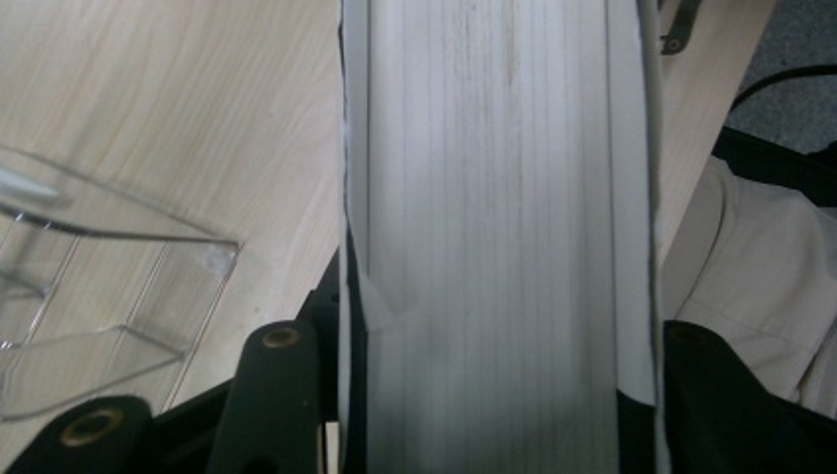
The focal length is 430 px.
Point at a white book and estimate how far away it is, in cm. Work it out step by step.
Location: (500, 145)
Edges: (354, 236), (650, 236)
Apparent span = 650 - 354 = 296 px
Actual span ≈ 4.6 cm
Depth = focal length × actual span / apparent span = 430 × 4.6 / 296 = 6.7 cm
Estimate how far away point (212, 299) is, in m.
0.280
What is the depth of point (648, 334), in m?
0.065
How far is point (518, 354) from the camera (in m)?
0.069
